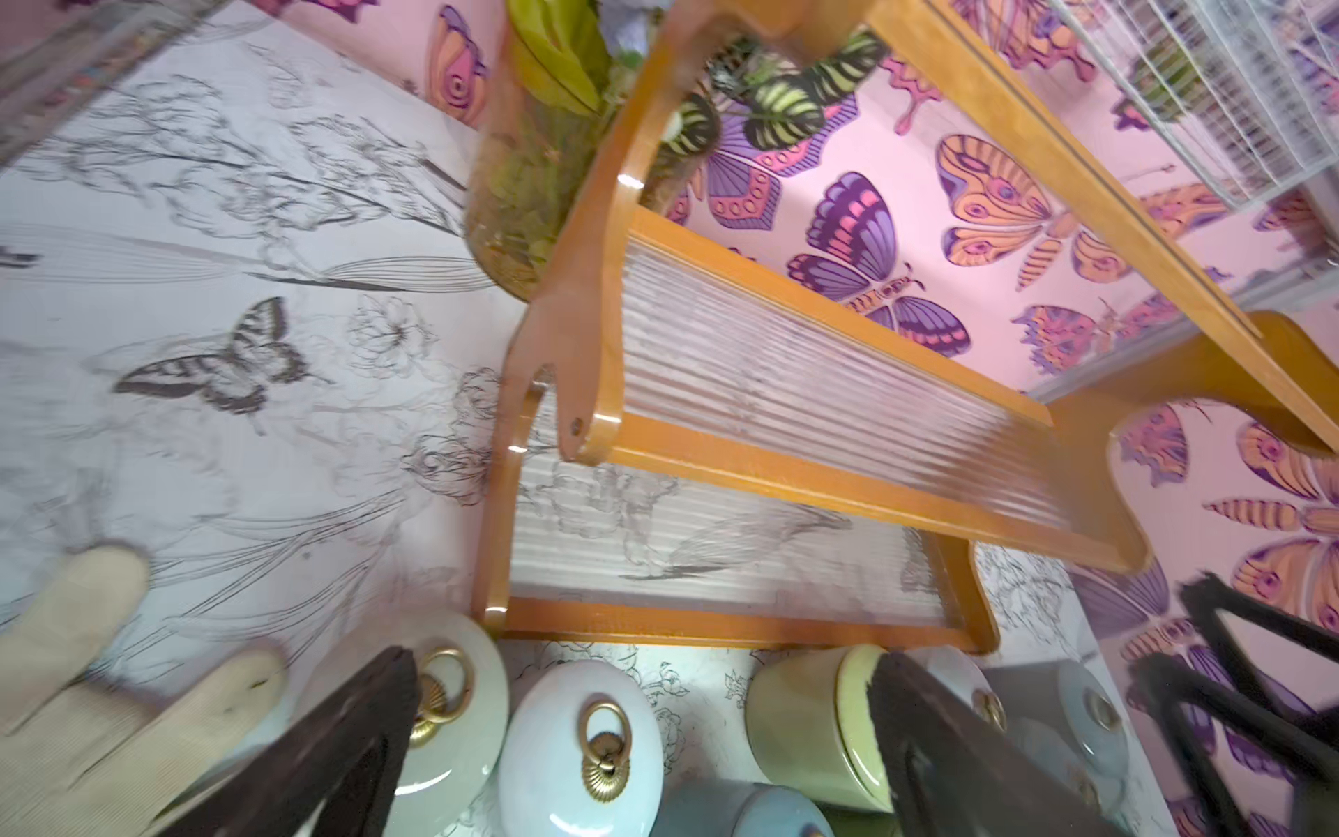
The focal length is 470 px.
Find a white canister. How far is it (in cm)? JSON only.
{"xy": [579, 747], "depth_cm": 18.6}
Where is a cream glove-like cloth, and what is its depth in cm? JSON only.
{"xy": [105, 702], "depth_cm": 18.3}
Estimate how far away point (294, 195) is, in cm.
33.4
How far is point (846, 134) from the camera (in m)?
0.49
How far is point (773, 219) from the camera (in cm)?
56.7
